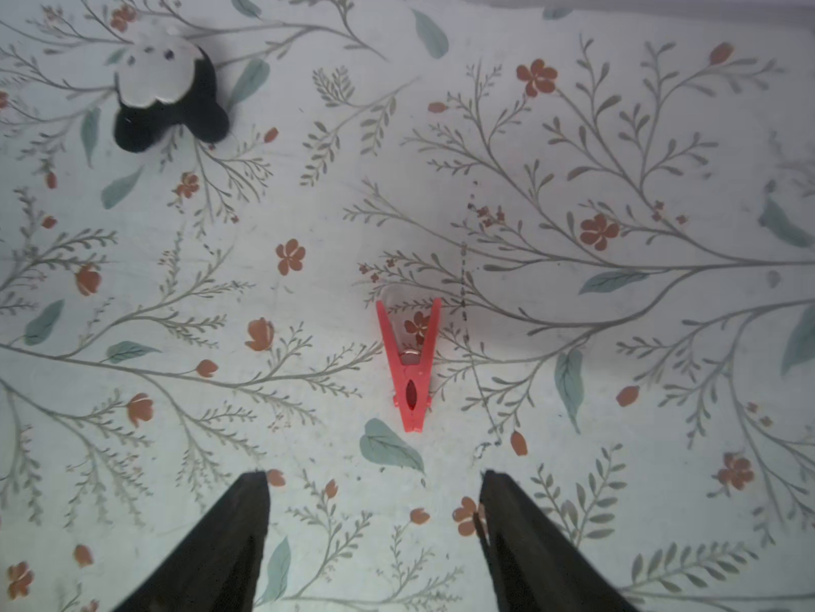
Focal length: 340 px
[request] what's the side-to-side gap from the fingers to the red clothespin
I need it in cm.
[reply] 1.6 cm to the right
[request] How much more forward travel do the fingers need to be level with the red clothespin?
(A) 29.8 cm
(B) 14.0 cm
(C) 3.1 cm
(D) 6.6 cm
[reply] (D) 6.6 cm
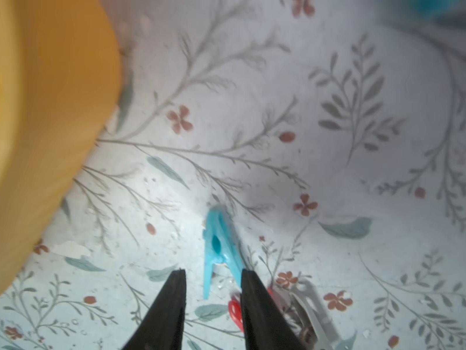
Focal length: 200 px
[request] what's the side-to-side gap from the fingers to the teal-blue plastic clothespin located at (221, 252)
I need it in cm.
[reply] 0.5 cm to the right
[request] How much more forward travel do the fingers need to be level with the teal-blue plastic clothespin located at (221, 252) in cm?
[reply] 2.2 cm
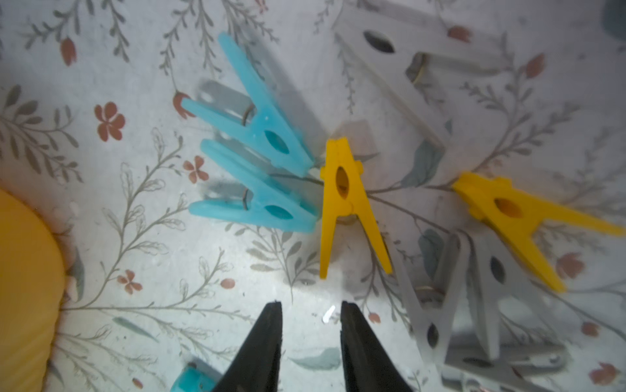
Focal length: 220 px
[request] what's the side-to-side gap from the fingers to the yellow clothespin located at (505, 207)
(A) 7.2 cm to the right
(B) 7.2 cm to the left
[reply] (A) 7.2 cm to the right
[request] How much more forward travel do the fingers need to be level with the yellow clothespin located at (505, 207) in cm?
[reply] 0.8 cm
